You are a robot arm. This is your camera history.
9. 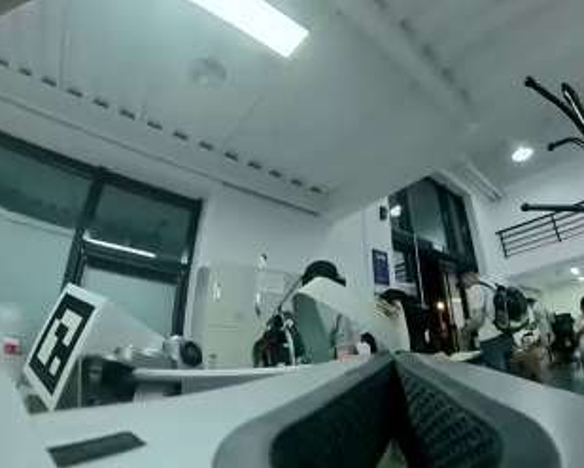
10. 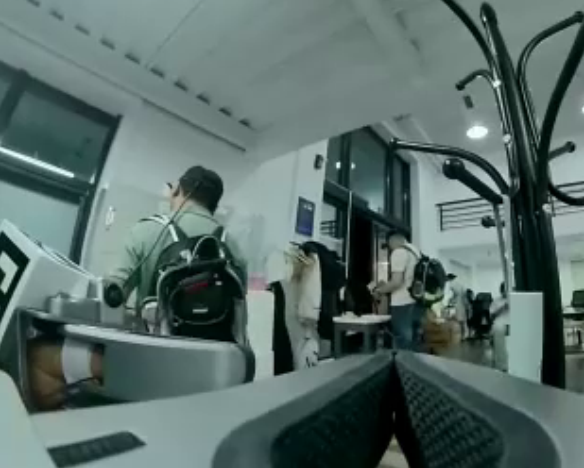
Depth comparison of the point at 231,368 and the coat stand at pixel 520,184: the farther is the coat stand at pixel 520,184.
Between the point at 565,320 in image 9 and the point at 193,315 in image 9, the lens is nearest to the point at 193,315 in image 9.
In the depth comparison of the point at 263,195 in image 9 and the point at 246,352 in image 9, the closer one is the point at 246,352 in image 9.
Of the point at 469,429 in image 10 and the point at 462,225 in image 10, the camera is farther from the point at 462,225 in image 10.
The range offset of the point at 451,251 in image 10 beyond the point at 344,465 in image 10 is 4.4 meters.
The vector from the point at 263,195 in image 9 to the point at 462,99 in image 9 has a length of 2.0 meters.
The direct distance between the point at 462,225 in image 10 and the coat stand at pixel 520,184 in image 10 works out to 5.0 meters.
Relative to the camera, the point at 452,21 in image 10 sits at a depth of 1.3 meters.
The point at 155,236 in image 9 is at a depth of 2.7 meters.
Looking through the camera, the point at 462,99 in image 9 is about 1.6 meters away.
